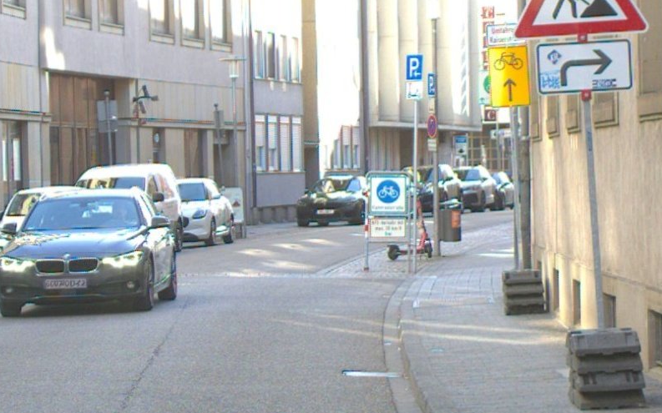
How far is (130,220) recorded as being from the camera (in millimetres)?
36120

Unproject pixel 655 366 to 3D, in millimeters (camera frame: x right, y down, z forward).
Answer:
(2355, 1154, 20912)

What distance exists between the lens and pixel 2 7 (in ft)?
184

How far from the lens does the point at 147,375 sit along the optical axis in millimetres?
22317

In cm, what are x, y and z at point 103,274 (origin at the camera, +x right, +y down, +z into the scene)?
(-259, 76, 3249)

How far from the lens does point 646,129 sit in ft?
70.8

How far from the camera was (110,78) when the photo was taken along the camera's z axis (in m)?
67.2

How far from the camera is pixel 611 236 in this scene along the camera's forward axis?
2448 centimetres

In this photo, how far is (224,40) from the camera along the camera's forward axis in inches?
2996

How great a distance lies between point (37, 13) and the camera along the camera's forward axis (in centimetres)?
5898

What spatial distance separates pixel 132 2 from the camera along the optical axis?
2663 inches

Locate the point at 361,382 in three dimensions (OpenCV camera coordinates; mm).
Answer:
(227, 1336, 21935)
